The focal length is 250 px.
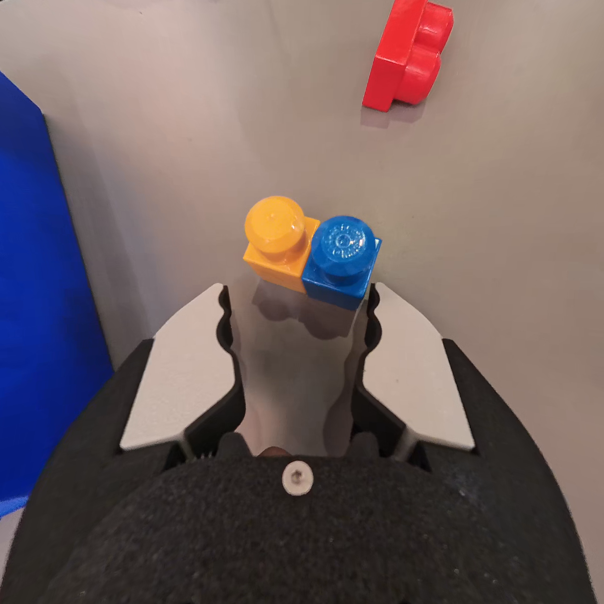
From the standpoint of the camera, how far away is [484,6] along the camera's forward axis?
0.603ft

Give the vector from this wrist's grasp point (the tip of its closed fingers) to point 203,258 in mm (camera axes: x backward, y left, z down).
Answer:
(-29, 66, -20)

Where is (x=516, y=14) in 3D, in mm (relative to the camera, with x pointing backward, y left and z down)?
(-179, -151, -203)

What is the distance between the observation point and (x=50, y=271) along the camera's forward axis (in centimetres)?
14.6

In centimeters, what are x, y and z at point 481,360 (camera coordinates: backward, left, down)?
(-14.1, -10.0, 3.2)

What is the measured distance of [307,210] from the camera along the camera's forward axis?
17.0 cm

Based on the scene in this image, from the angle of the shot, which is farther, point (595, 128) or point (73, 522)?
point (595, 128)

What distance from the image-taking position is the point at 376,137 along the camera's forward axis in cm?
17.4

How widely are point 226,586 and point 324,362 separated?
0.116 metres

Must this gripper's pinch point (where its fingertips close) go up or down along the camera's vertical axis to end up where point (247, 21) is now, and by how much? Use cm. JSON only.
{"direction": "up", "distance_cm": 22.0}

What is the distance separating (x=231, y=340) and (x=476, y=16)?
0.282m

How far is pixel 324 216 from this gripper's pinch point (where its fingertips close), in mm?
55

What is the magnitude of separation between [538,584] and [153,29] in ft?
1.207

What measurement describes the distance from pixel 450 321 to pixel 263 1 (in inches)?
11.49

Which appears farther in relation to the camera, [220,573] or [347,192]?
[347,192]

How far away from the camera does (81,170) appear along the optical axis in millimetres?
197

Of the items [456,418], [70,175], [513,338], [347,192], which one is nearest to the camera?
[456,418]

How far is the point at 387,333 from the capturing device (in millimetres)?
90

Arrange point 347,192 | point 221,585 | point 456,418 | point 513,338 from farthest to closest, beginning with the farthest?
point 347,192 > point 513,338 > point 456,418 > point 221,585

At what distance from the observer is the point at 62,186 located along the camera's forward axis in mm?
195

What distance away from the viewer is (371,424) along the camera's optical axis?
0.071 m

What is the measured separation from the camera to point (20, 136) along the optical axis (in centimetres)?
17.2

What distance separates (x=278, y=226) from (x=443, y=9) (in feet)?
0.599

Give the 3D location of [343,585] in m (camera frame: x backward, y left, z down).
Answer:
(-0.037, -0.006, 0.042)

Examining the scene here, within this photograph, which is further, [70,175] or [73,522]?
[70,175]

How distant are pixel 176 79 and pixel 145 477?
0.272 metres

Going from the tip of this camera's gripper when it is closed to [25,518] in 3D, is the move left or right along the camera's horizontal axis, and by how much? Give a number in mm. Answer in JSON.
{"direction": "left", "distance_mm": 50}
